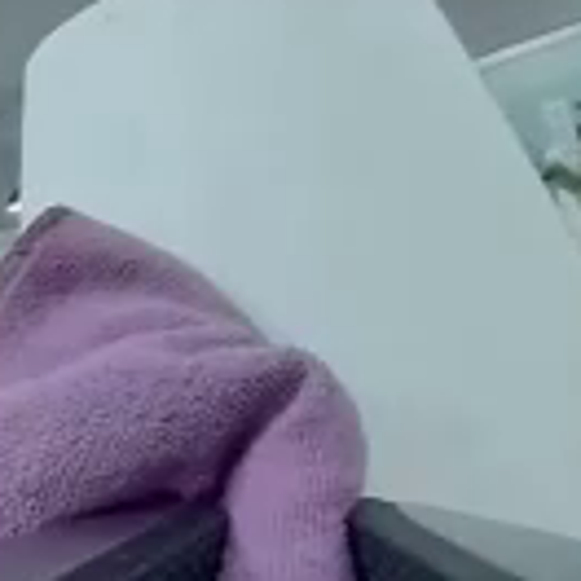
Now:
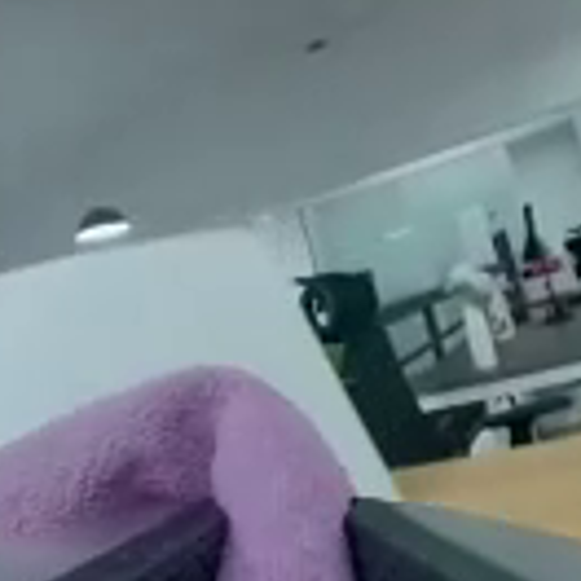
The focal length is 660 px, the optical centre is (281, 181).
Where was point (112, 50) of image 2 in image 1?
out of view
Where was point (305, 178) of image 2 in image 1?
hidden
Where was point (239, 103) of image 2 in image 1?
out of view
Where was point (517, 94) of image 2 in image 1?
out of view
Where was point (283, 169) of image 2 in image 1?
hidden
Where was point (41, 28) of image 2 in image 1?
out of view
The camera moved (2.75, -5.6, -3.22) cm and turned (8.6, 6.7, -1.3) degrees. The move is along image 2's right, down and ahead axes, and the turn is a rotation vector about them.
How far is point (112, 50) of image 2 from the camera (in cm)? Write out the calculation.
Same point in image 1: out of view, so can't triangulate
Estimated depth: about 568.3 cm
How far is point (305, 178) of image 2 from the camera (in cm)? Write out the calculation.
Same point in image 1: hidden, so can't triangulate
Estimated depth: about 653.8 cm
